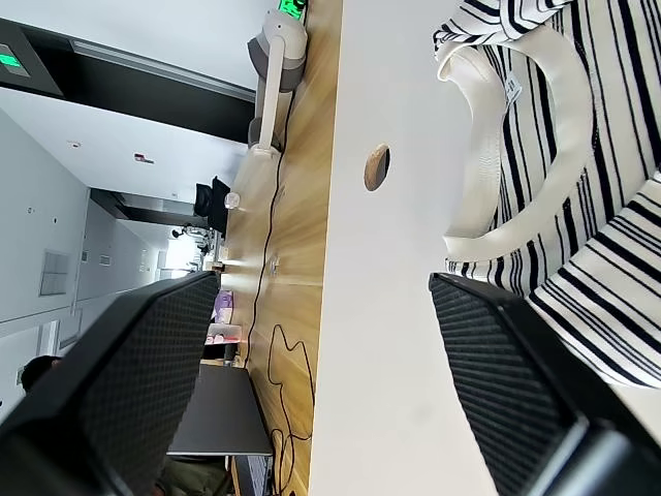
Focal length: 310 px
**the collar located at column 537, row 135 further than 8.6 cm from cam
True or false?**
true

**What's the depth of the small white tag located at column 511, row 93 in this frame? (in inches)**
7.0

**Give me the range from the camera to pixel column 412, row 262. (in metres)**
0.260

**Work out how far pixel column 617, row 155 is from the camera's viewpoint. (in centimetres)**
13.3

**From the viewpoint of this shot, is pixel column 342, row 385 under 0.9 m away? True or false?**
true

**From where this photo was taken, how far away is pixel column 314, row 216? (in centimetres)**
50.5

